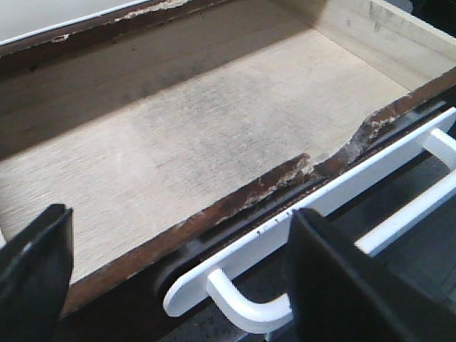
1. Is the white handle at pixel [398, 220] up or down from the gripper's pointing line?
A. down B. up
A
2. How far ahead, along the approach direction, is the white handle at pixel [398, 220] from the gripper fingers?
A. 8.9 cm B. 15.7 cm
A
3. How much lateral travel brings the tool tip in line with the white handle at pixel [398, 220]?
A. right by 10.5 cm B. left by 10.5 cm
A
